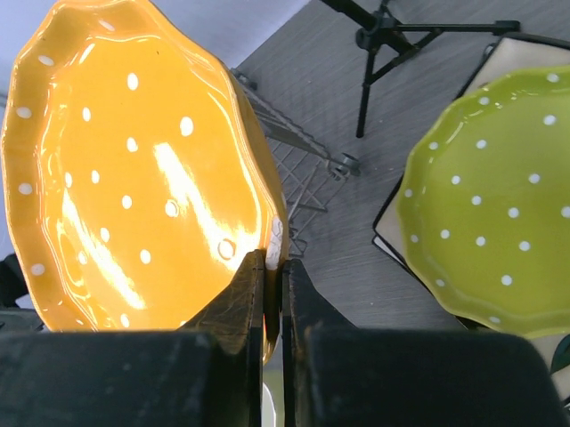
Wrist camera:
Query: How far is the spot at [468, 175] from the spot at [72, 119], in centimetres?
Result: Roughly 29.1 cm.
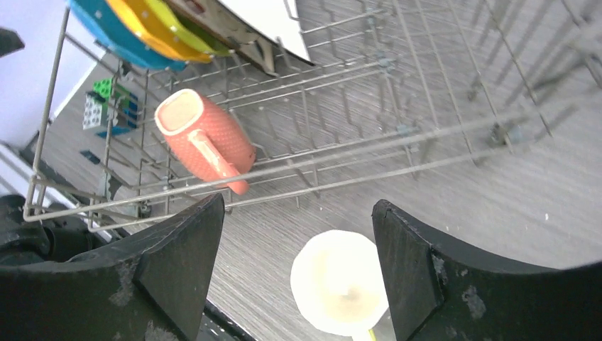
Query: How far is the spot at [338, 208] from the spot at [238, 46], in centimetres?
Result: Roughly 23.0 cm.
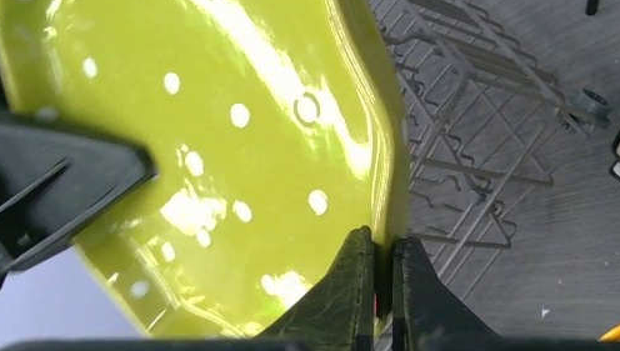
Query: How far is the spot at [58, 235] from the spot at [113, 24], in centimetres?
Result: Roughly 9.2 cm.
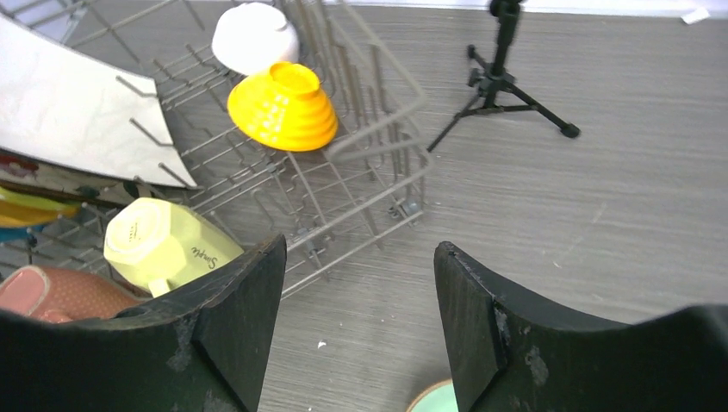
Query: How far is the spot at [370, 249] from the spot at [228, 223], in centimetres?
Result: Roughly 18.4 cm.
